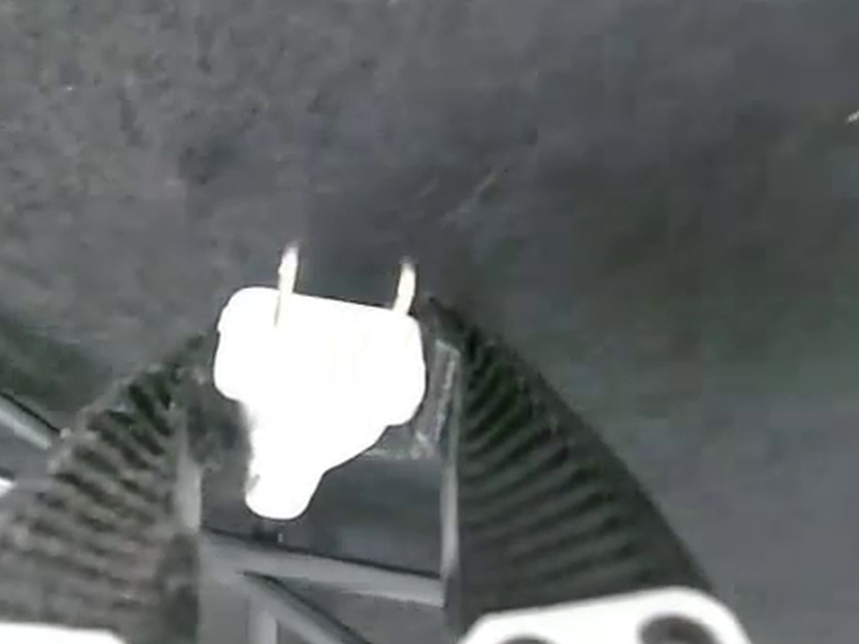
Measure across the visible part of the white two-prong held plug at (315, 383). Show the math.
Actual span ~ 2.6 cm
Opposite edges: (215, 383), (424, 383)
Span in the image = 424 - 215 = 209 px
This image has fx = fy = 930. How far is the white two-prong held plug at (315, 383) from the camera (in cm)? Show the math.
Depth = focal length * actual span / span in the image = 930 * 2.6 / 209 = 11.6 cm
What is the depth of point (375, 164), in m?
0.126
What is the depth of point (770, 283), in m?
0.132
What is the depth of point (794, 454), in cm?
14.7
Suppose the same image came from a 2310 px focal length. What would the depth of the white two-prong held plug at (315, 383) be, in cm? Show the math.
Depth = focal length * actual span / span in the image = 2310 * 2.6 / 209 = 28.7 cm
